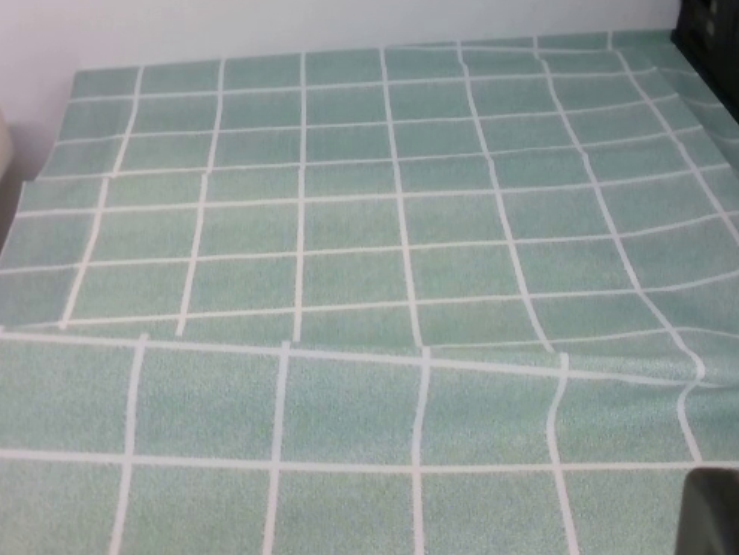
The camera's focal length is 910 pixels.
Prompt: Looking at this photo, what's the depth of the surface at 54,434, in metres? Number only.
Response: 0.300

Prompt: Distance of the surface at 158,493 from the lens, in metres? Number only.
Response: 0.296

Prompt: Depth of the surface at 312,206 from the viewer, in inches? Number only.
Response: 17.2

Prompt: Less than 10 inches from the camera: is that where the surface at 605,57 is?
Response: no

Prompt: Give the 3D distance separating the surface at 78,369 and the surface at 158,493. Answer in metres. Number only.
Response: 0.049

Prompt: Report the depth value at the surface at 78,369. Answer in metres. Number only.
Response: 0.304

